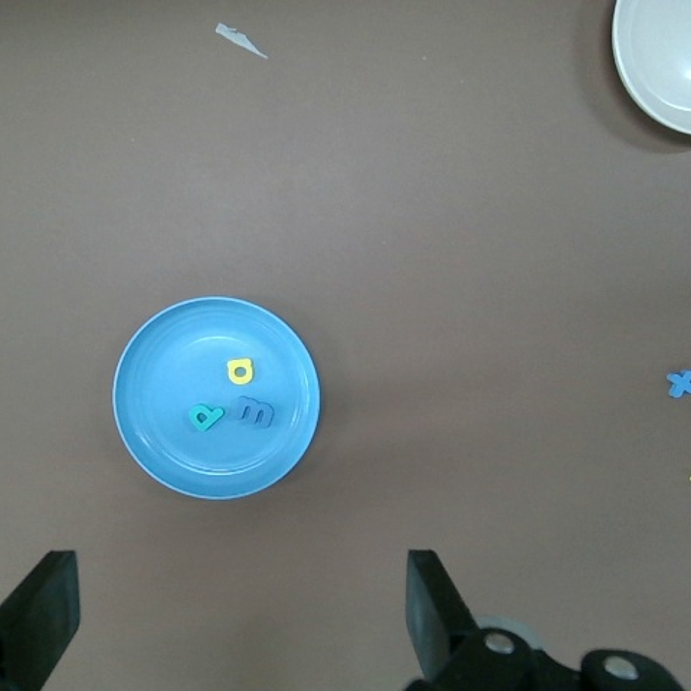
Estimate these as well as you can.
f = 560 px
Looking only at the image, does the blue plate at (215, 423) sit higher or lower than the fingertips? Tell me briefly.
The blue plate at (215, 423) is higher in the image.
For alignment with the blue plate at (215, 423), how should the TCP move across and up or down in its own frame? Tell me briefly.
You'd move 5.4 centimeters to the left and 4.4 centimeters down.
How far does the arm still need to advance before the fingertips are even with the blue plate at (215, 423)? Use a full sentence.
Along the gripper's pointing direction, the blue plate at (215, 423) lies ahead of the fingertips by 38.8 centimeters.
